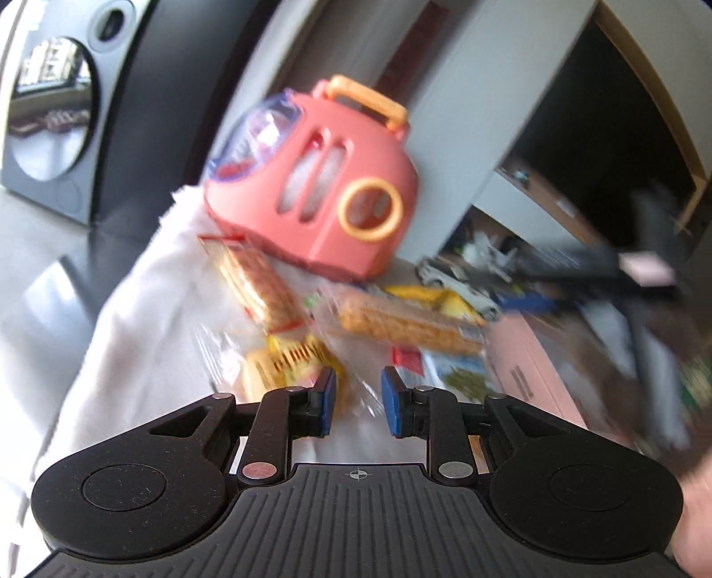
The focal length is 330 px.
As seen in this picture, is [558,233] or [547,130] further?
[558,233]

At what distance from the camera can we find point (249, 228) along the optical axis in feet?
0.913

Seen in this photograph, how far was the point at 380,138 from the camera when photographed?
27.2 centimetres

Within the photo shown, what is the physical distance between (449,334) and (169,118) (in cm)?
93.1

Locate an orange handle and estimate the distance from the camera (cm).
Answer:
[369, 102], 26.9 cm

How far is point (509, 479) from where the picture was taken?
5.5cm

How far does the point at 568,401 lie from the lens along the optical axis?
0.870 feet

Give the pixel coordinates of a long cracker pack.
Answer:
[258,284]

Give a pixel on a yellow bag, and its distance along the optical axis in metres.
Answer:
[436,298], 0.321 metres

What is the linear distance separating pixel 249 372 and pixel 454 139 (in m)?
1.373

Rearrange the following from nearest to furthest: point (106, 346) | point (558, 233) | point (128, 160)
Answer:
point (106, 346) < point (128, 160) < point (558, 233)

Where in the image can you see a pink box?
(529, 369)

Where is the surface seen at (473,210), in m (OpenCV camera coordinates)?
(0.614, -0.440, 1.658)

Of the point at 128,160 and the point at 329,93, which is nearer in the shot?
the point at 329,93

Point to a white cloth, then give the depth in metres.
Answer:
(147, 311), 0.192 metres

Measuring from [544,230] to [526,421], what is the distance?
5.783 feet

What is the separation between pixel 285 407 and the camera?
89mm

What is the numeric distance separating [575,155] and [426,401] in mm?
1874

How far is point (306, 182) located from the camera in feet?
0.856

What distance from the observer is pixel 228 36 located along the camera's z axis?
633 millimetres

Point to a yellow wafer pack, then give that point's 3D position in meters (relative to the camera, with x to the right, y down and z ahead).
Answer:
(293, 355), at (-0.037, 0.035, 0.187)

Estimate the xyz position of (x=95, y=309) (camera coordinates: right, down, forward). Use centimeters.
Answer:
(-72.7, 4.2, 71.6)

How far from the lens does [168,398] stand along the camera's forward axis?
6.24 inches
